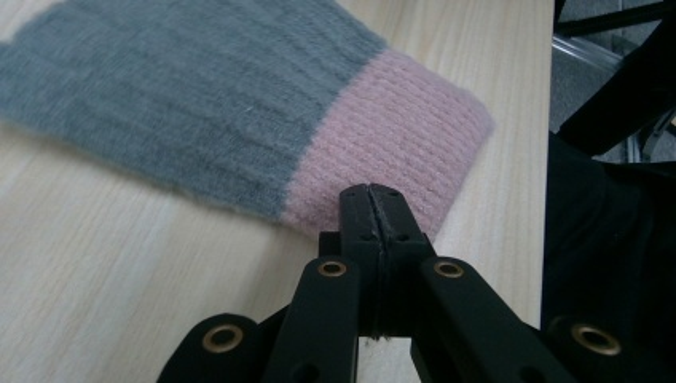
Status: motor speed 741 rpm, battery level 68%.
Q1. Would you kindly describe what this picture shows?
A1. A black gripper with closed jaws is over a grey and pink knitted item lying on a light wooden table, with dark shapes and a grey floor off to the right.

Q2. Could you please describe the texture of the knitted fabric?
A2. It looks soft and fuzzy, with a ribbed knit.

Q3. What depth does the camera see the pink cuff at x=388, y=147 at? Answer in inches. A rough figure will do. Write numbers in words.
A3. Five inches.

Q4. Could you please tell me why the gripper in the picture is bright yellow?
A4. It's actually black.

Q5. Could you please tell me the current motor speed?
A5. The motor speed is 741 rpm.

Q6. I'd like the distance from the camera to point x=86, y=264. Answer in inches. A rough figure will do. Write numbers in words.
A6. Four inches.

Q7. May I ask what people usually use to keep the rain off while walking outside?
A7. An umbrella or a raincoat.

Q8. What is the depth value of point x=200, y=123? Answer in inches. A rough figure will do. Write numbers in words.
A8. Five inches.

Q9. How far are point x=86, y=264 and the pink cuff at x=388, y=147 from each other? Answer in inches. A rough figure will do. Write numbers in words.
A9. Four inches.

